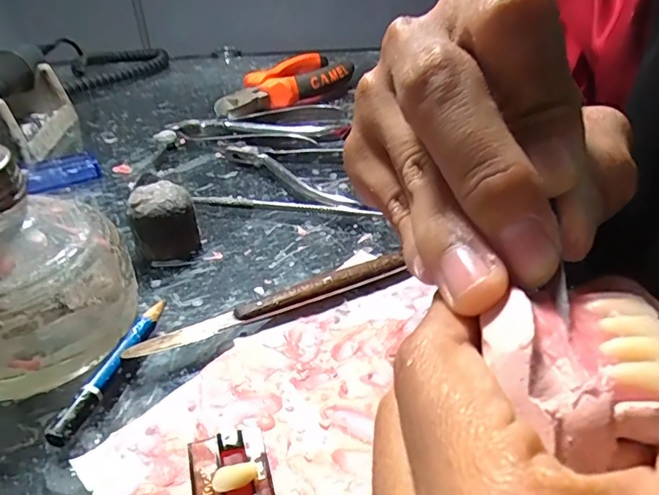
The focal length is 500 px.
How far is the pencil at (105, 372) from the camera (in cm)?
18.1
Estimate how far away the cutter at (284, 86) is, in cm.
41.7
